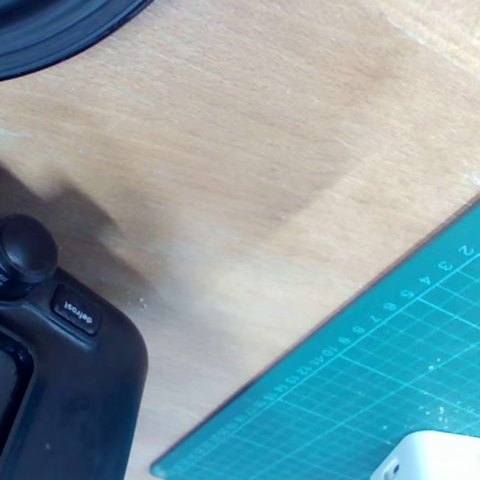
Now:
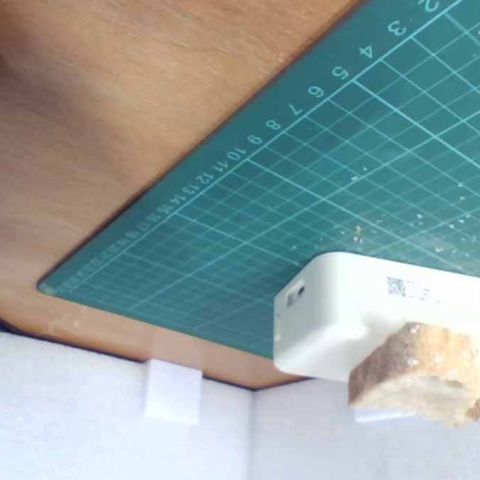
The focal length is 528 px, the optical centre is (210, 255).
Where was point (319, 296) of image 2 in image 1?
[414, 474]
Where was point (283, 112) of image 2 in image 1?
[366, 321]
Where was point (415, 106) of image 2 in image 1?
[471, 314]
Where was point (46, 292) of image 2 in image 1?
[158, 474]
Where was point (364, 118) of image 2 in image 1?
[431, 323]
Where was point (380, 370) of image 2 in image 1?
out of view
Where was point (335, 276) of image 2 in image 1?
[426, 454]
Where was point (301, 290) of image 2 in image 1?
[396, 469]
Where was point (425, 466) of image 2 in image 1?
out of view
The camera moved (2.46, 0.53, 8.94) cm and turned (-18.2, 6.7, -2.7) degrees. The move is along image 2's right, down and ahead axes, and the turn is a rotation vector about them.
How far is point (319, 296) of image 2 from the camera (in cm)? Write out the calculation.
Same point in image 1: (414, 474)
Lens distortion: small
Without the rotation = (414, 474) rotated by (18.2, -6.7, 2.7) degrees = (328, 298)
Disparity in x = 328 - 319 = 9 px, too small to triangulate
Depth ≈ 37.8 cm
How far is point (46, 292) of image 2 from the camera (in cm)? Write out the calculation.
Same point in image 1: (158, 474)
Lens distortion: small
Without the rotation = (158, 474) rotated by (18.2, -6.7, 2.7) degrees = (94, 293)
Disparity in x = 94 - 46 = 48 px
Pixels from centre = 94 - 210 = -116 px
Depth = (focal length * move right - pixels from centre * move ahead) / disparity = (528 * 2.46 - (-116) * 8.94) / 48 = (1298.88 - (-1037.04)) / 48 = 2335.92 / 48 = 48.7 cm
